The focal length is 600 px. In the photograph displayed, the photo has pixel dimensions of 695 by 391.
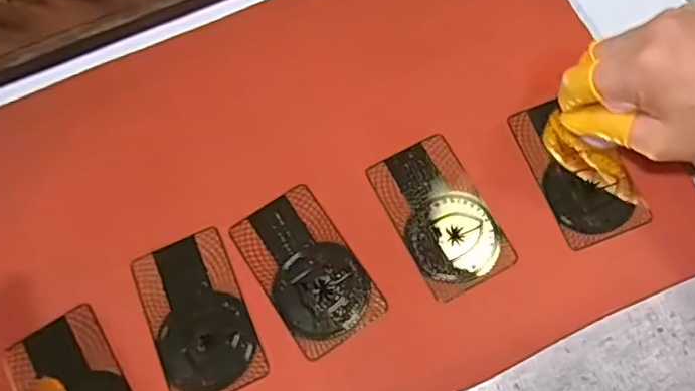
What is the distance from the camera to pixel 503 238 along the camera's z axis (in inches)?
12.15

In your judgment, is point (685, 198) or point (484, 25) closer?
point (685, 198)

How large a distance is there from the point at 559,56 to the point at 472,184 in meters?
0.10

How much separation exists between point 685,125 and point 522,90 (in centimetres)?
9.5

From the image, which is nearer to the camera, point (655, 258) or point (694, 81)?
point (694, 81)

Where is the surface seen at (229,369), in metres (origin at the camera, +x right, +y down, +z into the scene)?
(-0.058, 0.087, 0.306)

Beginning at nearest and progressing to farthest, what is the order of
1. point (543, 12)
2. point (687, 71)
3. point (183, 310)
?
point (687, 71) < point (183, 310) < point (543, 12)

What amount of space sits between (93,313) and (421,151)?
0.19 meters

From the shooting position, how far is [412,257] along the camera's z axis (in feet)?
1.02

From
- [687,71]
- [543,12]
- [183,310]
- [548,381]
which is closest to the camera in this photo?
[687,71]

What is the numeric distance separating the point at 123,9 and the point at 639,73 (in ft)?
0.96

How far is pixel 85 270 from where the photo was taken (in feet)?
1.10

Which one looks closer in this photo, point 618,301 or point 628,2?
point 618,301

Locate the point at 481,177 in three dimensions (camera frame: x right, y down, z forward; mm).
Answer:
(73, -10, 323)

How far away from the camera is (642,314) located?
291mm

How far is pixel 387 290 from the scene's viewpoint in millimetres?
307

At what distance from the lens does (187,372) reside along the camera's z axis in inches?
12.11

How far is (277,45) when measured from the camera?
393 mm

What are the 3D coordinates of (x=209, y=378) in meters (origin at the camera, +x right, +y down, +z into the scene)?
(-0.067, 0.091, 0.306)

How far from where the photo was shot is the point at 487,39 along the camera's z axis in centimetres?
35.8

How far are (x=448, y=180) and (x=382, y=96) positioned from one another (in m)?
0.07

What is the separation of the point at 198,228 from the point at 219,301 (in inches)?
1.66

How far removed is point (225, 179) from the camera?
0.35m
